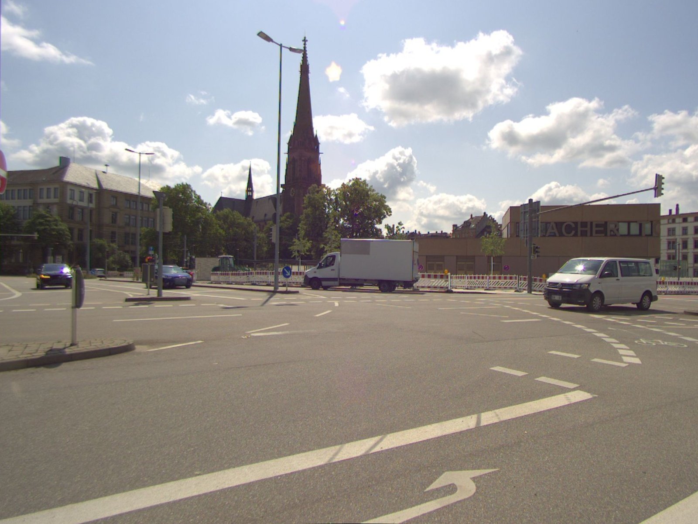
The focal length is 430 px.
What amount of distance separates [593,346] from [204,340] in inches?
280

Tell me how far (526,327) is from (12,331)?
423 inches

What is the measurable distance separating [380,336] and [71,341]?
5.22m

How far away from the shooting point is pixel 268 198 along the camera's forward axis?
2217 centimetres

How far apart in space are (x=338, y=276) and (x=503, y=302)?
11367mm

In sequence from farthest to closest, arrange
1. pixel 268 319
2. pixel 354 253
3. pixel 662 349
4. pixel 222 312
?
pixel 354 253, pixel 222 312, pixel 268 319, pixel 662 349

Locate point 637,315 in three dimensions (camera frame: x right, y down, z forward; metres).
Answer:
(8.95, 1.61, 13.13)

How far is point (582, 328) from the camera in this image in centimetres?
1017

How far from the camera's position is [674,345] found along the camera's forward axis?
8.17 m

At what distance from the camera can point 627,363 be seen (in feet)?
21.3

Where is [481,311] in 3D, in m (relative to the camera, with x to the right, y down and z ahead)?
(4.12, 1.47, 13.20)

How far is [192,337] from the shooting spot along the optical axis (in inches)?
309

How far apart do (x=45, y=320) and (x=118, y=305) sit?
300 centimetres

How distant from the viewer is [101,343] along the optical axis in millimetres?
6712

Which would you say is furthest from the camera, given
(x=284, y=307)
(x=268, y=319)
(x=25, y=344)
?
(x=284, y=307)

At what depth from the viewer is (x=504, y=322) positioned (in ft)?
35.8

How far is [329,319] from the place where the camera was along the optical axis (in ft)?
34.7

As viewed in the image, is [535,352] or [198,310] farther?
[198,310]

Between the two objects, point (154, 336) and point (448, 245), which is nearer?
point (154, 336)

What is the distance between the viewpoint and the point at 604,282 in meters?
15.5

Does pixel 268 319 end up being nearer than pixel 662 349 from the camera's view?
No

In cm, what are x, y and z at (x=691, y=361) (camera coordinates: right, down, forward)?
(553, 155, 680)

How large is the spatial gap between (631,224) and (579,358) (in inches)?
1560
